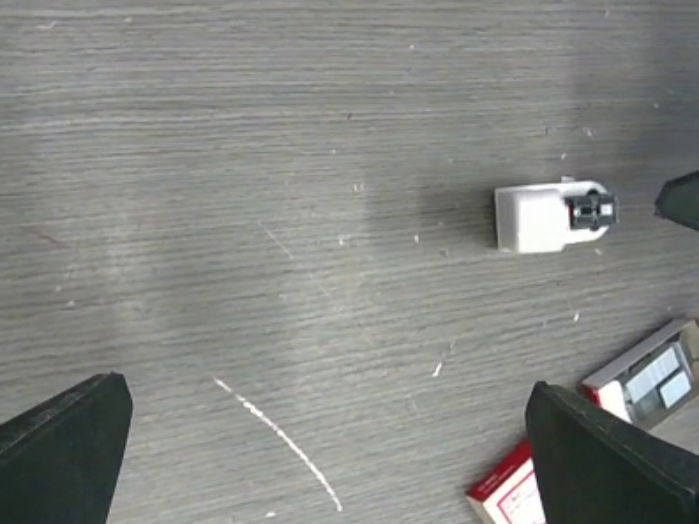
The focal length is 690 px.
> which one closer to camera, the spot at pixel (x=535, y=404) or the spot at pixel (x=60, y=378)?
The spot at pixel (x=535, y=404) is nearer.
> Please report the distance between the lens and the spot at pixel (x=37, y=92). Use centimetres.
The camera is 23.4 centimetres from the spot at pixel (x=37, y=92).
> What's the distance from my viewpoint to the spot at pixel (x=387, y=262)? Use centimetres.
The depth is 28.9 centimetres.
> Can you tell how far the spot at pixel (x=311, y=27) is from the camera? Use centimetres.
Its depth is about 27.4 centimetres.
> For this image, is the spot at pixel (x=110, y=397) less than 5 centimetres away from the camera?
nope
